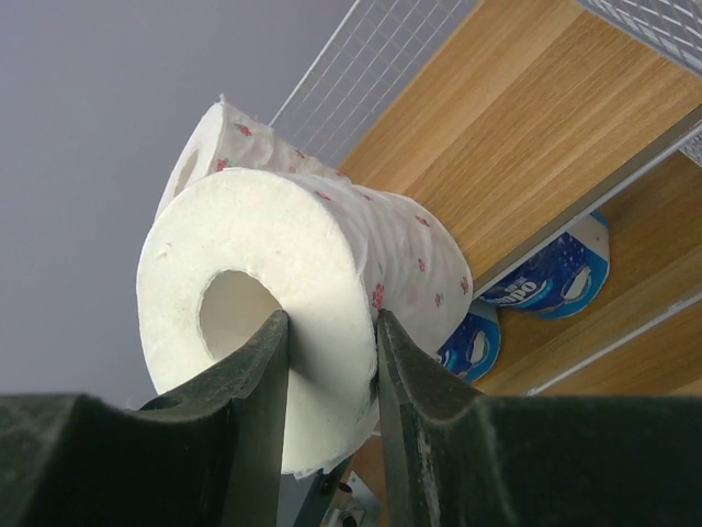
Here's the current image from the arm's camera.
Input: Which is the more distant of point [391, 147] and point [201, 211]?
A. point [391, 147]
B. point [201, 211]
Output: A. point [391, 147]
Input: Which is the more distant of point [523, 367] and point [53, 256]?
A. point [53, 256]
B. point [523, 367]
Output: A. point [53, 256]
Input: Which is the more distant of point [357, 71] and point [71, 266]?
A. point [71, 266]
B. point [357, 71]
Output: A. point [71, 266]
